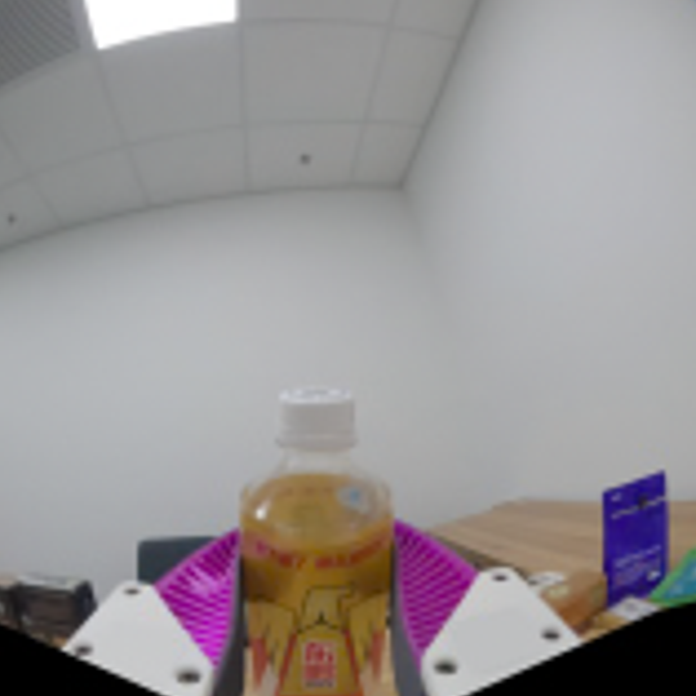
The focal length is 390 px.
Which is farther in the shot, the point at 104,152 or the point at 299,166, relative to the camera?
the point at 299,166

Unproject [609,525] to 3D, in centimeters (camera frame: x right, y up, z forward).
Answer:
(40.5, -25.7, 43.4)

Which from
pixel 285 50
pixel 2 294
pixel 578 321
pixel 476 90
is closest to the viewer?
pixel 578 321

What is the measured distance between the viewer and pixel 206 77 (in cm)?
122.9

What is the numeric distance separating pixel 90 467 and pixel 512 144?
7.264 feet

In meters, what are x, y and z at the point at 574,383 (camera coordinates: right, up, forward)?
(0.773, -0.108, 1.151)

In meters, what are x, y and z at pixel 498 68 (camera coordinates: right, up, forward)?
(0.619, 1.107, 1.124)

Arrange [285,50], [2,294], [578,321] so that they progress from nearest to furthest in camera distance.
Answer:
[578,321], [285,50], [2,294]

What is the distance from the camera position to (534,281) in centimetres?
129.2

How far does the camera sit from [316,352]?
1.769 m

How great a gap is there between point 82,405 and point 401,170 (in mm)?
2121

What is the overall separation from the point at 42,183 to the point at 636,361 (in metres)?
2.584

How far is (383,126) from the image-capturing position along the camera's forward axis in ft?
5.726

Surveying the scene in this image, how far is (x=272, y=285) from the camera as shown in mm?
1845

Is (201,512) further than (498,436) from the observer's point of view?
No

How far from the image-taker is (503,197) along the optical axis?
53.63 inches

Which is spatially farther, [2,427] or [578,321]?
[2,427]

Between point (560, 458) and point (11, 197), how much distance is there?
283.8 centimetres

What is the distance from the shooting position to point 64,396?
1.471m

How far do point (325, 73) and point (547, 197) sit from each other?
1.047m

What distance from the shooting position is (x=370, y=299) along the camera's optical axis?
1.912 m

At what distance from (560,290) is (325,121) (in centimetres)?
130.7

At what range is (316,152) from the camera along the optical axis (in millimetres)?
1839
